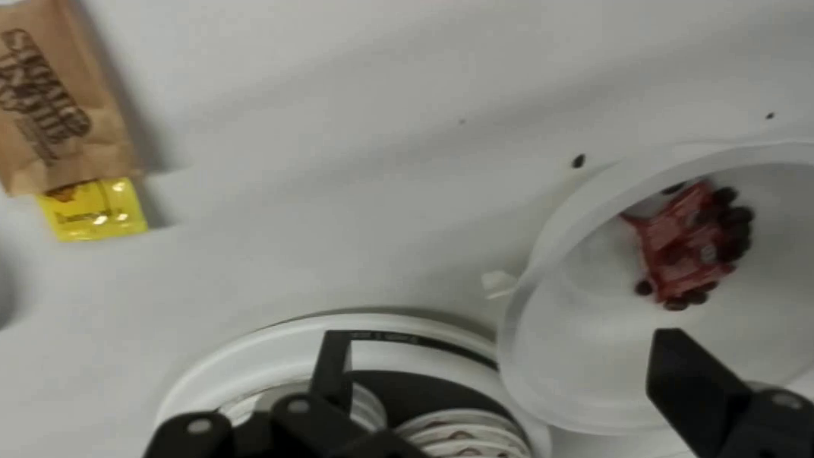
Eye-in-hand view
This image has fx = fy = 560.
Q: So how far away from us is the tan packet at 26,99 in this picture in millimetres?
A: 183 millimetres.
Q: depth of the red packet at 683,244
Report lengths in millimetres.
A: 245 millimetres.
Q: How long is the yellow packet at 96,212 in millimetres?
A: 37 millimetres.
